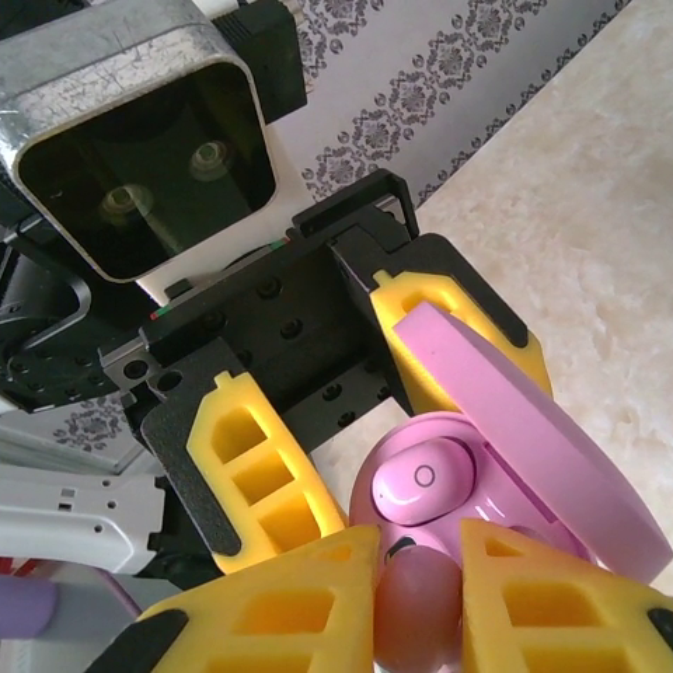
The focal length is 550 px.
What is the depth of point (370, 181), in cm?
16.1
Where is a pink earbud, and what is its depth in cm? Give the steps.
Position in the image: (424, 483)
Endpoints: (375, 503), (471, 461)
Span in pixels = sqrt((471 - 375)**2 + (503 - 461)**2) = 105 px
Real span ~ 2.1 cm
Depth = focal length * real span / span in pixels = 550 * 2.1 / 105 = 11.0 cm
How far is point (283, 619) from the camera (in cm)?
7.2
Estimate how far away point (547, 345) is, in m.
0.473
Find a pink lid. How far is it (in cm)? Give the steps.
Position in the image: (543, 445)
Endpoints: (410, 314), (663, 567)
Span in pixels = sqrt((663 - 410)**2 + (567 - 314)**2) = 358 px
Real span ~ 5.3 cm
Depth = focal length * real span / span in pixels = 550 * 5.3 / 358 = 8.1 cm
